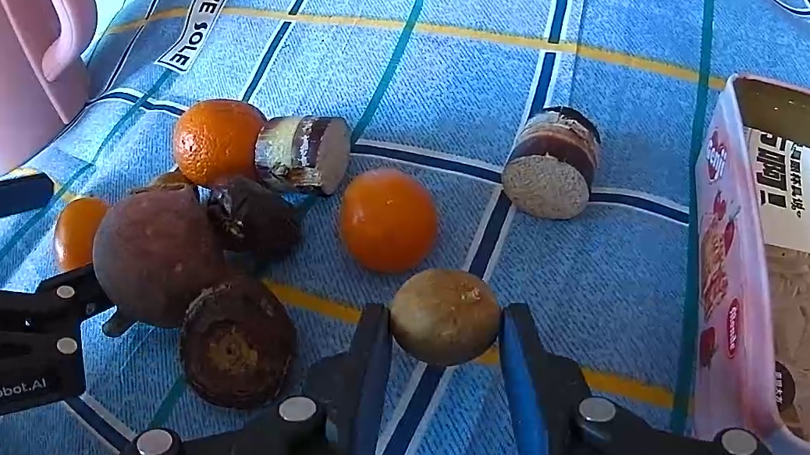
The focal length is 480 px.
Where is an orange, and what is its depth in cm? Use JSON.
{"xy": [389, 221], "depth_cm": 15.7}
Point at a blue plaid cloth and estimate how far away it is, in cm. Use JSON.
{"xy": [433, 37], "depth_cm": 24.6}
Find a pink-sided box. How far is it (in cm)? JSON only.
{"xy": [737, 386], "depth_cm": 9.4}
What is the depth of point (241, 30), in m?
0.271
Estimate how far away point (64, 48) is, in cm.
23.4
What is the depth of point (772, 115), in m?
0.173
